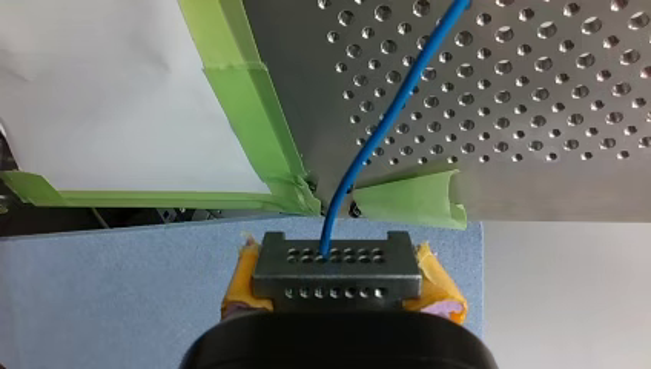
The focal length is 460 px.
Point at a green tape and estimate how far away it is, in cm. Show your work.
Location: (410, 200)
Edges: (364, 215), (449, 201)
Size in the image = sqrt((449 - 364)**2 + (215 - 201)**2) = 86 px
Physical size ~ 7.0 cm
Depth = focal length * physical size / size in the image = 460 * 7.0 / 86 = 37.4 cm
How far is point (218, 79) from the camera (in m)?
0.308
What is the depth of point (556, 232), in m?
0.506
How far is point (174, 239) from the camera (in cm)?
44.8
